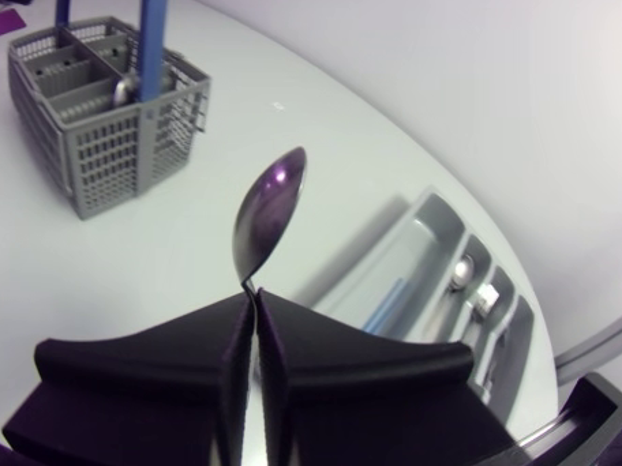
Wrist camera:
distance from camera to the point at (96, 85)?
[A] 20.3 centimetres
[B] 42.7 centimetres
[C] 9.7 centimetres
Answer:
[A] 20.3 centimetres
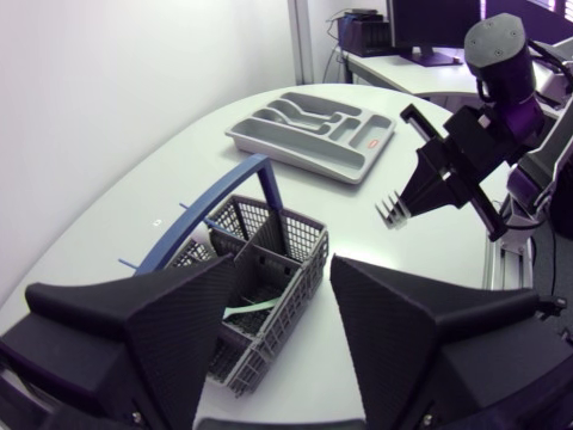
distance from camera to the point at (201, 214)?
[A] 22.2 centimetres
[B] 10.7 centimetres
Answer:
[A] 22.2 centimetres
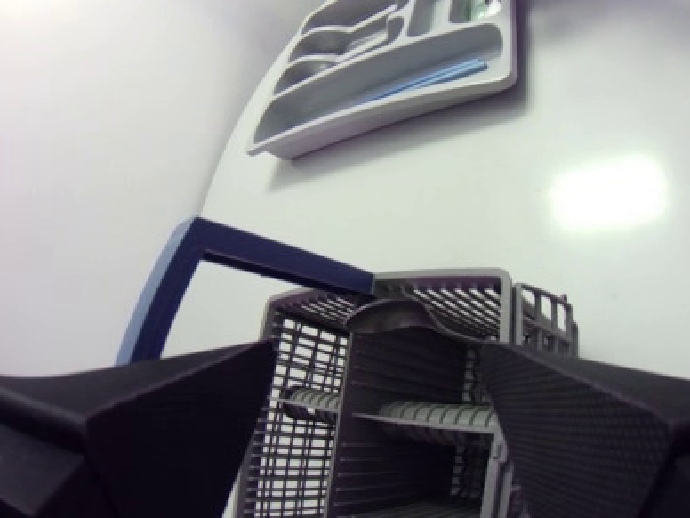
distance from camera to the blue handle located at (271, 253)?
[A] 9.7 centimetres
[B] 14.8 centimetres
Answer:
[B] 14.8 centimetres
